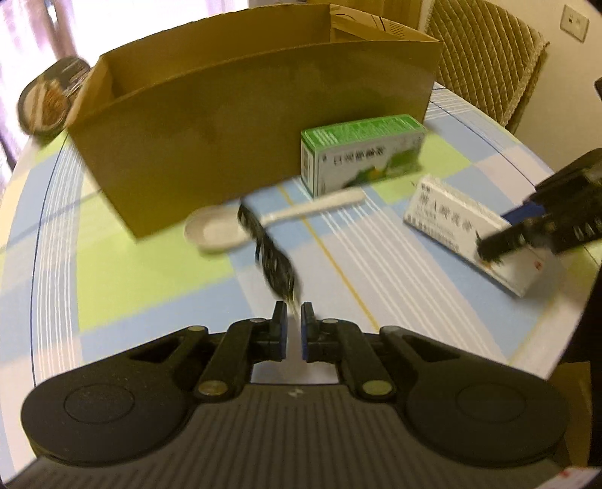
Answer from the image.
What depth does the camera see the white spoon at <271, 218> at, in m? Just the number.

0.234

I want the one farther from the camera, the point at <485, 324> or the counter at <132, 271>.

counter at <132, 271>

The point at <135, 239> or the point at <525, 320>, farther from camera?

point at <135, 239>

